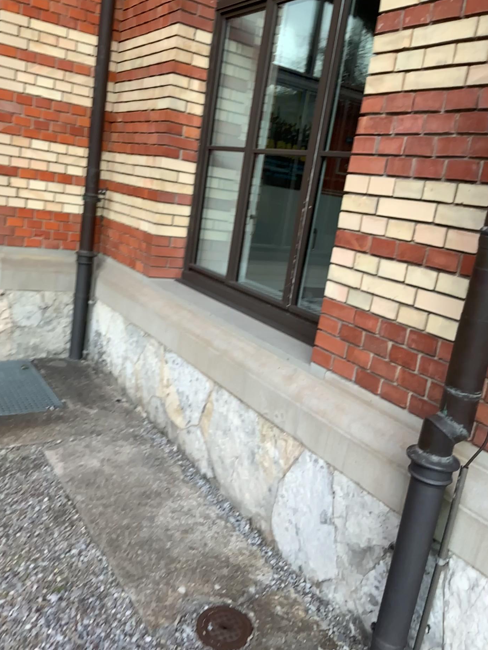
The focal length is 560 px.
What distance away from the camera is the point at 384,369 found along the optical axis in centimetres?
207

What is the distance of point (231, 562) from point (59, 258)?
2779 millimetres

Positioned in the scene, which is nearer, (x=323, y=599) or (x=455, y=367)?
(x=455, y=367)

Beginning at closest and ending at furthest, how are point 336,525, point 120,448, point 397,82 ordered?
point 397,82 → point 336,525 → point 120,448

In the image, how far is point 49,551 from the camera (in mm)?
2246

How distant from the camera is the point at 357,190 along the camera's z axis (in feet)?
7.08

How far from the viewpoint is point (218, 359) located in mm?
2872

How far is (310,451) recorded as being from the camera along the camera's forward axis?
2.26 m

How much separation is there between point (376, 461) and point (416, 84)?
1.31 m

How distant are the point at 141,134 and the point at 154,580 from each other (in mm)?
2934

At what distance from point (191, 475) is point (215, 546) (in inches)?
23.0

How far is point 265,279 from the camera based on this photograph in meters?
3.22

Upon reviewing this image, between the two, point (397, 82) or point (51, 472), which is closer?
point (397, 82)

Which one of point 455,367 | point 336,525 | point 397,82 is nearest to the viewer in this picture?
point 455,367

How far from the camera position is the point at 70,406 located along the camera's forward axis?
3560 millimetres

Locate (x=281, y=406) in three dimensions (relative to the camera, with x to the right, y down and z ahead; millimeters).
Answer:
(161, 350, 2411)

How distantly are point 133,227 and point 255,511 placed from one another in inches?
90.5

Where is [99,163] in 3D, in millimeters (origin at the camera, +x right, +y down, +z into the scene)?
(-1100, -1226, 4249)

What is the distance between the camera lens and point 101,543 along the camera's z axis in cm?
232

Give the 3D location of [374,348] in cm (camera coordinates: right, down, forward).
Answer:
(49, 9, 211)

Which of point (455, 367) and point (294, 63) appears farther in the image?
point (294, 63)

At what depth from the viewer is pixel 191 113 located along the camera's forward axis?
11.6 ft

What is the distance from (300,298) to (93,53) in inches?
98.7
